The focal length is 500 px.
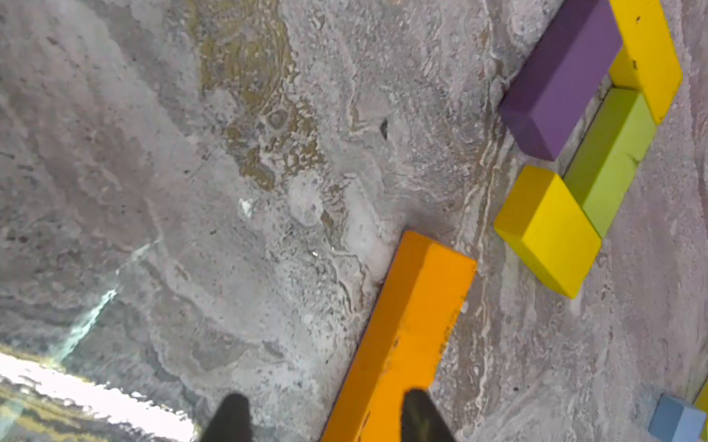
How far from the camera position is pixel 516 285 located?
23.9 cm

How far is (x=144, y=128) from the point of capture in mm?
114

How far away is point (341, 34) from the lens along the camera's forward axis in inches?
5.51

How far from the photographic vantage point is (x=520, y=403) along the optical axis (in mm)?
272

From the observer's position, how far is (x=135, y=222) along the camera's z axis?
12.1cm

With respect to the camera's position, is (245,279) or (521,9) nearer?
(245,279)

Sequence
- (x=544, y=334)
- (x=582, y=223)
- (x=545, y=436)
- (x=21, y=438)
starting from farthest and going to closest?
(x=545, y=436) > (x=544, y=334) > (x=582, y=223) > (x=21, y=438)

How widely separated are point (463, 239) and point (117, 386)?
0.13 m

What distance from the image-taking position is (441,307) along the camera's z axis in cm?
18.4

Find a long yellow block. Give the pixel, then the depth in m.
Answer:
(634, 16), 0.209 m

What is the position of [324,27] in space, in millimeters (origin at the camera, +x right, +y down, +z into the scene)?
(-8, -52, 136)

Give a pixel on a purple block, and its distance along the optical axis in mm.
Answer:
(562, 74), 187 mm

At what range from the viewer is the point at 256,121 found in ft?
0.43

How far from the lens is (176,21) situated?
110 mm

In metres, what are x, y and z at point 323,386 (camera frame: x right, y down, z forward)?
(-0.011, 0.051, 0.180)

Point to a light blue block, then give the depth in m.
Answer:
[675, 420], 0.398 m

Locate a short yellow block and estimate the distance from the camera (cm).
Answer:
(550, 229), 21.4 cm

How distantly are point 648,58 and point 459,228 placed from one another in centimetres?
11.9

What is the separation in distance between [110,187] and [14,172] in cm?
2.0

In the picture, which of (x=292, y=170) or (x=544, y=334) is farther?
(x=544, y=334)

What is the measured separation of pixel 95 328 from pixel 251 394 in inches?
2.14

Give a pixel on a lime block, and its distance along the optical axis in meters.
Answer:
[610, 156], 0.230 meters
